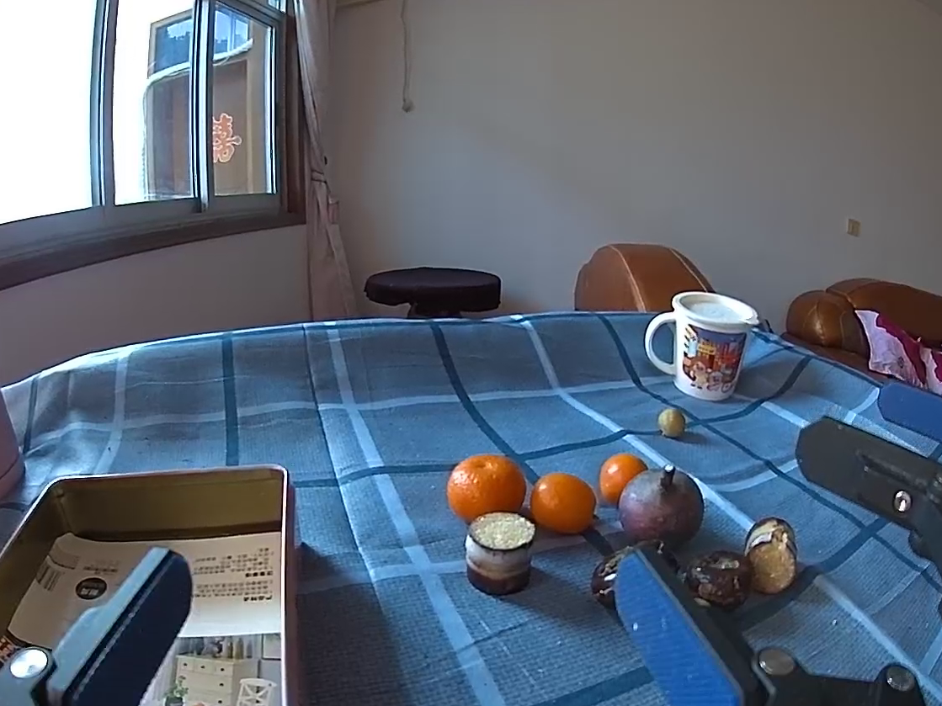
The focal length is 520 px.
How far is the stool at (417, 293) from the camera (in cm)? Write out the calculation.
Real size ~ 58.8 cm
Opposite edges: (364, 293), (501, 293)
Size in pixels = 501 - 364 = 137 px
Distance from the camera = focal length * real size / size in pixels = 520 * 58.8 / 137 = 223.2 cm
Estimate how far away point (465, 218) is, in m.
2.477
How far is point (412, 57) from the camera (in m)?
2.208
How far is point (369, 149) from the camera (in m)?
2.446
